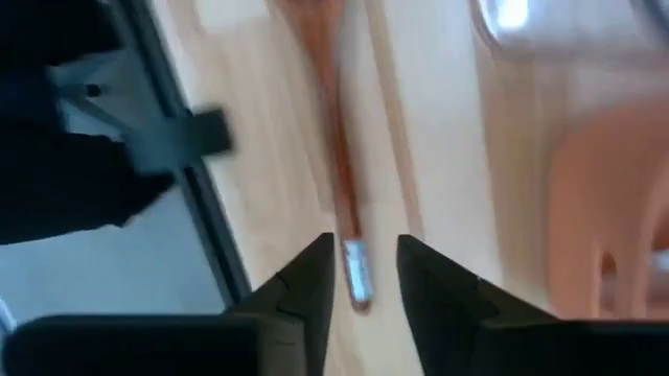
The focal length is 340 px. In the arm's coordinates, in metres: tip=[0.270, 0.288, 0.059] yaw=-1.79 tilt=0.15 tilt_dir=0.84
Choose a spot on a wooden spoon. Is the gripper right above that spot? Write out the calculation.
Wooden spoon: at (338, 157)
Where the gripper would land: (373, 186)
Offset right in the image ≈ -0.018 m
Offset up in the image ≈ 0.015 m
Image right, in the arm's axes = (cos(yaw), sin(yaw)) = (cos(-1.79), sin(-1.79)) = (-0.217, -0.976)
Image up, in the arm's axes = (-sin(yaw), cos(yaw)) = (0.976, -0.217)
Move = offset right × image right + offset up × image up = -0.018 × (-0.217, -0.976) + 0.015 × (0.976, -0.217) = (0.019, 0.014) m
New position = tip + move = (0.270, 0.288) + (0.019, 0.014) = (0.289, 0.302) m
Distance to move = √(0.019² + 0.014²) = 0.024 m
Lined up (within 0.02 m)? 0.024 ≥ 0.02, so no
